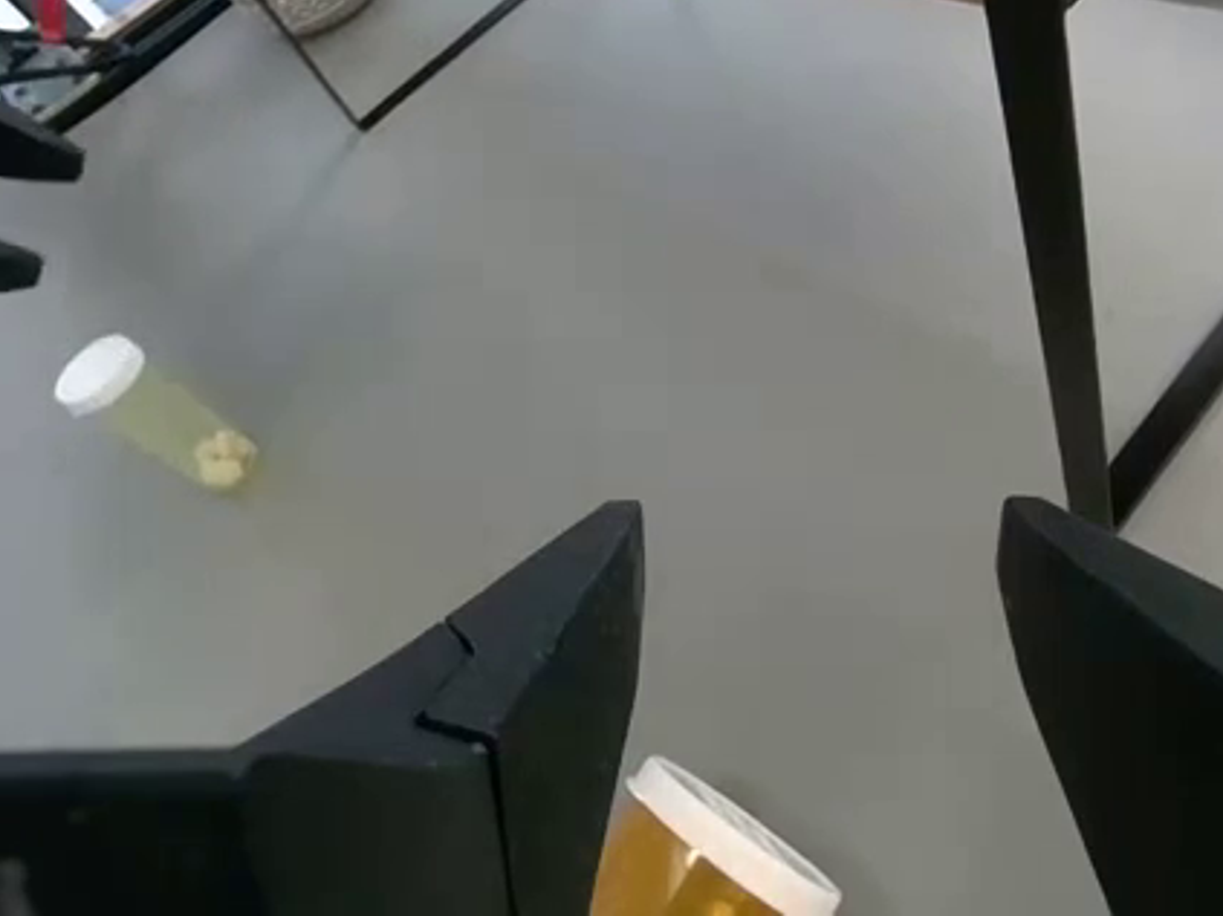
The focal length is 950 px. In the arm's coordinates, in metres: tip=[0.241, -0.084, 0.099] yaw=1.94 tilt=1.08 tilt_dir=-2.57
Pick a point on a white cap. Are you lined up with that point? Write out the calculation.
White cap: at (102, 371)
Spot straight below the gripper: (999, 819)
Gap right in the picture ≈ -0.244 m
Gap up in the picture ≈ 0.134 m
Picture right, in the arm's axes = (cos(yaw), sin(yaw)) = (cos(1.94), sin(1.94)) = (-0.361, 0.933)
Picture up, in the arm's axes = (-sin(yaw), cos(yaw)) = (-0.933, -0.361)
Move = gap right * picture right + gap up * picture up = -0.244 * (-0.361, 0.933) + 0.134 * (-0.933, -0.361) = (-0.037, -0.276) m
Goal = tip + move = (0.241, -0.084) + (-0.037, -0.276) = (0.204, -0.360) m
Length of the move = sqrt((-0.037)^2 + (-0.276)^2) = 0.278 m
Lined up (within 0.02 m)? 0.278 >= 0.02, so no
